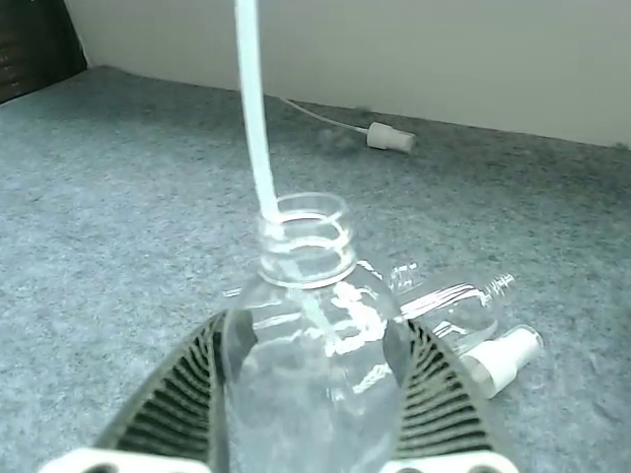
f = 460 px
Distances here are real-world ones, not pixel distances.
**Question:** distance between pixel 190,456 and pixel 318,97?
**Answer:** approx 48.1 centimeters

**Question:** what depth is pixel 1,341 at
**Answer:** About 28.1 centimeters.

**Question:** What is the direct line distance between pixel 1,341 and pixel 597,401?
**Answer:** Looks like 32.9 centimeters.

**Question:** what is distance of pixel 190,456 to the camera
**Answer:** 8.2 centimeters, roughly.

**Question:** Checking: how far is pixel 318,97 from my camera right now?
**Answer:** Its depth is about 52.1 centimeters.

**Question:** Pixel 153,174 is how far from the camera?
**Answer:** It's 42.8 centimeters away.

**Question:** Please determine how far apart pixel 153,174 and pixel 23,215 are.
**Answer:** approx 10.9 centimeters

**Question:** Estimate the camera's range to pixel 23,215.
**Answer:** 39.1 centimeters, roughly.

